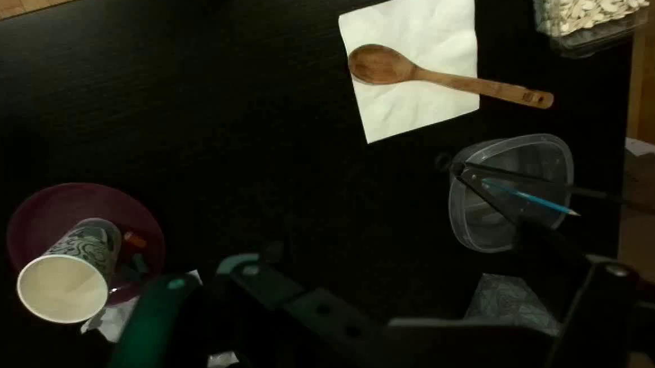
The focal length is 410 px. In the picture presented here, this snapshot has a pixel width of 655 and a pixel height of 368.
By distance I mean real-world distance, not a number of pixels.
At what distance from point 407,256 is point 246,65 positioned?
0.365 meters

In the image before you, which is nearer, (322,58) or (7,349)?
(322,58)

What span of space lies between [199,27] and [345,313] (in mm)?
458

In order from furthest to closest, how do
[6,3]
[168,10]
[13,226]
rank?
[6,3], [13,226], [168,10]

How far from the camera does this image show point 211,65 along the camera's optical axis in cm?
48.8

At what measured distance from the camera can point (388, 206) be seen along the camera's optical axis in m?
0.600

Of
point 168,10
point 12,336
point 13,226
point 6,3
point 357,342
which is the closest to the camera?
point 357,342

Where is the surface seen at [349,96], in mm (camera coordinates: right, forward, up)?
(28, 530, 112)

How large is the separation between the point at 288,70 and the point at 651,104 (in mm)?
1524

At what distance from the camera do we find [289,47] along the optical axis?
49.5cm

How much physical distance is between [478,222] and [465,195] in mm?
71

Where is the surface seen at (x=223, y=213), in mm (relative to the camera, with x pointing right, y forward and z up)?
(-141, 561, -40)

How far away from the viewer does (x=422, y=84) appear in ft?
1.770

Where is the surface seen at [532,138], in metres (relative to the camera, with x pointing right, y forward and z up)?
(0.248, 0.503, 0.055)

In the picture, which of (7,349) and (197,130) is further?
(7,349)

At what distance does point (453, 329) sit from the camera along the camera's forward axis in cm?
9.5

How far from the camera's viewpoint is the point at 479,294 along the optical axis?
26.97 inches

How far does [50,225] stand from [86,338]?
18.9 cm

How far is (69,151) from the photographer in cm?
49.8

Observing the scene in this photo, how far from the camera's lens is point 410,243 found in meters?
0.631

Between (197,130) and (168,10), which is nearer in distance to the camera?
(168,10)

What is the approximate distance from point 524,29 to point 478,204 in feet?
0.797

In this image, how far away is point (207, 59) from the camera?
485mm
